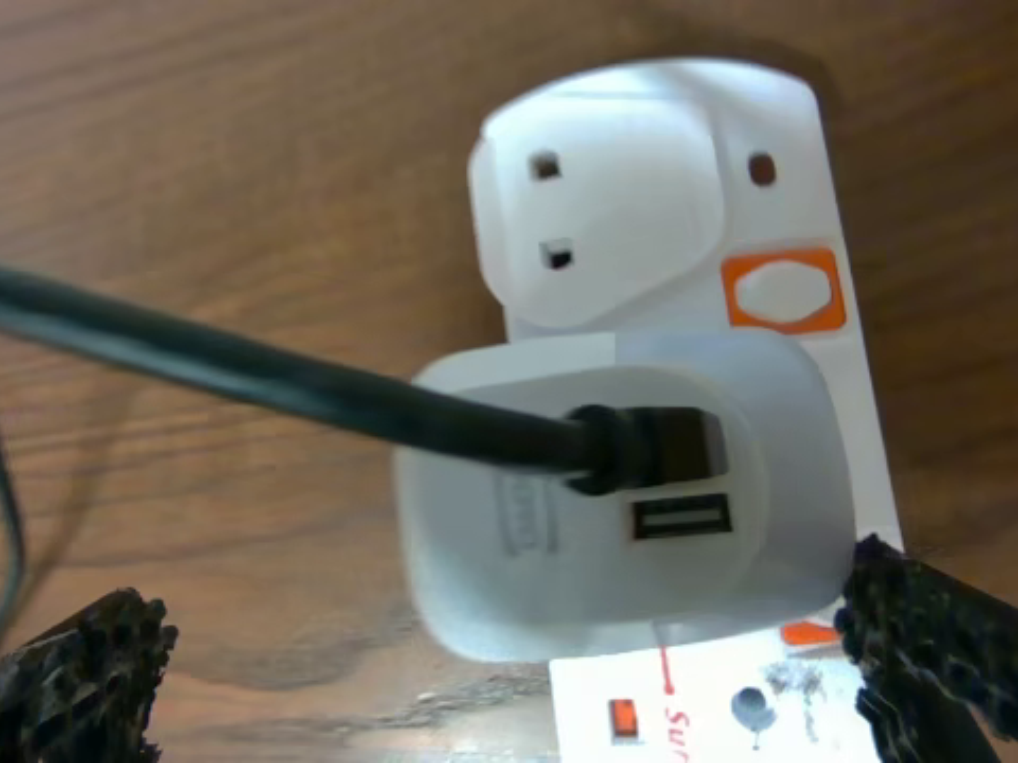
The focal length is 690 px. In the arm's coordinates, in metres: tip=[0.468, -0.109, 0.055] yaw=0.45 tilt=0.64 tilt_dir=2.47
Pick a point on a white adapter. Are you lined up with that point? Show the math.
White adapter: pixel (556, 573)
Spot straight below the gripper: (486, 620)
Error right in the image ≈ 0.012 m
Error up in the image ≈ 0.008 m
Image right, in the arm's axes = (cos(yaw), sin(yaw)) = (cos(0.45), sin(0.45)) = (0.900, 0.435)
Image up, in the arm's axes = (-sin(yaw), cos(yaw)) = (-0.435, 0.900)
Move = error right × image right + error up × image up = 0.012 × (0.900, 0.435) + 0.008 × (-0.435, 0.900) = (0.007, 0.012) m
Goal = tip + move = (0.468, -0.109) + (0.007, 0.012) = (0.475, -0.097) m
Length of the move = √(0.007² + 0.012²) = 0.014 m
Lined up (within 0.02 m)? 0.014 < 0.02, so yes
